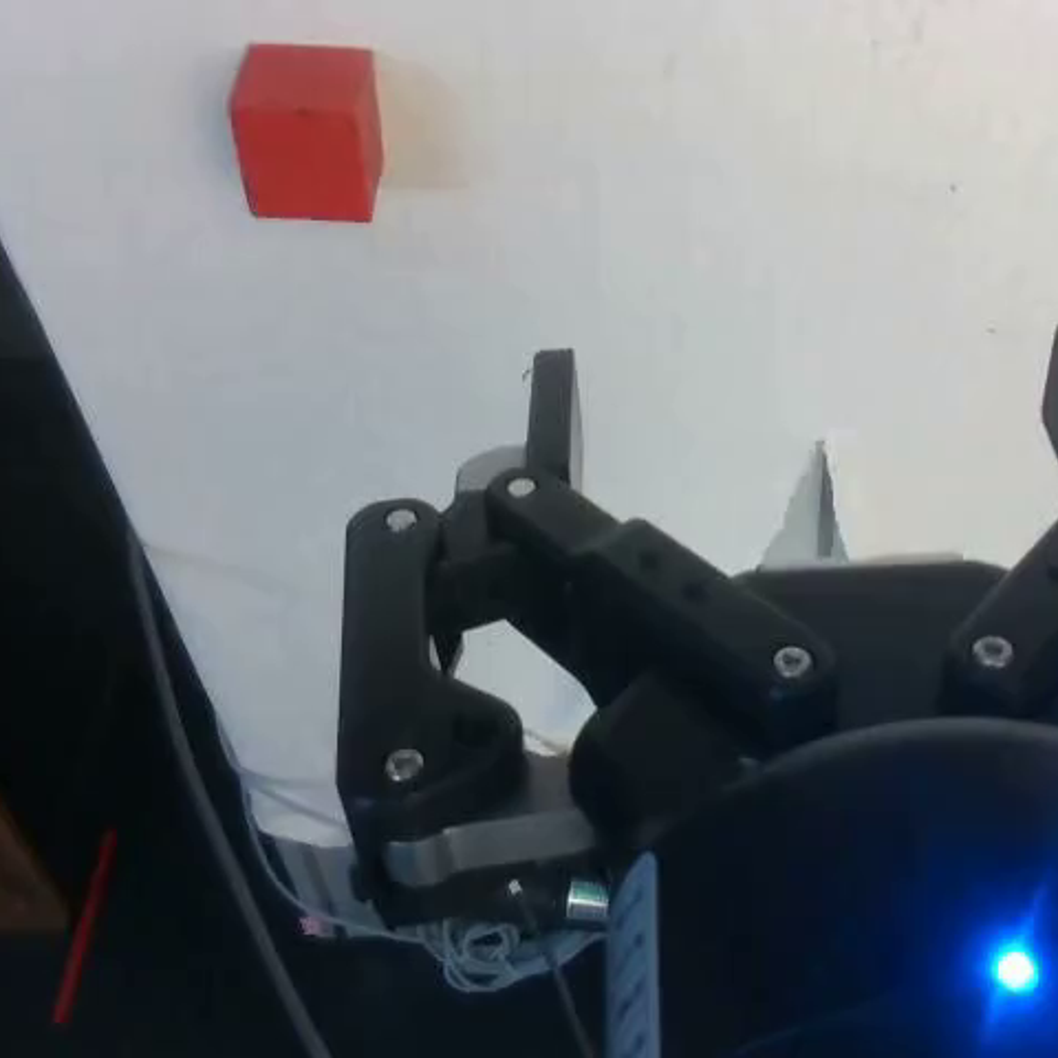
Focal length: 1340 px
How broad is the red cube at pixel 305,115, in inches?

2.3

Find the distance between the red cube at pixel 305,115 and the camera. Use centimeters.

51.1

